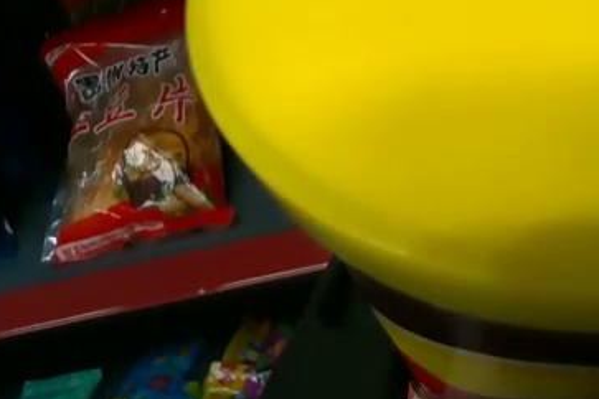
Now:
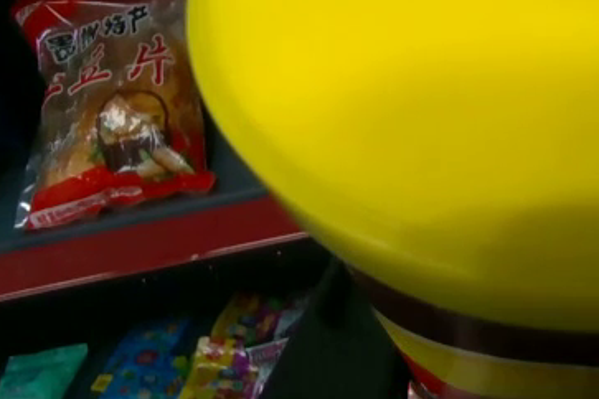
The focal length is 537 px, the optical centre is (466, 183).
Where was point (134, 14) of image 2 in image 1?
[157, 55]
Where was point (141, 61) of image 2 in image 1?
[163, 101]
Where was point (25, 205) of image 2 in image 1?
[52, 238]
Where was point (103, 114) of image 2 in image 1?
[127, 152]
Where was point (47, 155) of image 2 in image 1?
[73, 191]
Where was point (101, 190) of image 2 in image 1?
[125, 224]
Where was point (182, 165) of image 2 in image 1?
[202, 200]
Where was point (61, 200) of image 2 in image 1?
[87, 234]
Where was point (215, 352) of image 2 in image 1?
[227, 376]
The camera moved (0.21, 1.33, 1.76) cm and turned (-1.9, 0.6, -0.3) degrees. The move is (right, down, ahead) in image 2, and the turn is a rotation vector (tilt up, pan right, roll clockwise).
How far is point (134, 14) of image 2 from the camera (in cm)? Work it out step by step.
Same point in image 1: (157, 55)
Lens distortion: small
Without the rotation = (157, 55) rotated by (1.9, -0.6, 0.3) degrees = (147, 34)
Parallax in y = 34 − 14 = 20 px
Pixels from centre = 34 − 183 = -149 px
Depth = (focal length × move down − pixels from centre × move ahead) / parallax = (537 × 1.33 − (-149) × 1.76) / 20 = (714.21 − (-262.24)) / 20 = 976.45 / 20 = 48.8 cm
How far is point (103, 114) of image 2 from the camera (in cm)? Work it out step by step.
Same point in image 1: (127, 152)
Lens distortion: small
Without the rotation = (127, 152) rotated by (1.9, -0.6, 0.3) degrees = (118, 132)
Parallax in y = 132 − 114 = 18 px
Pixels from centre = 132 − 183 = -51 px
Depth = (focal length × move down − pixels from centre × move ahead) / parallax = (537 × 1.33 − (-51) × 1.76) / 18 = (714.21 − (-89.76)) / 18 = 803.97 / 18 = 44.7 cm
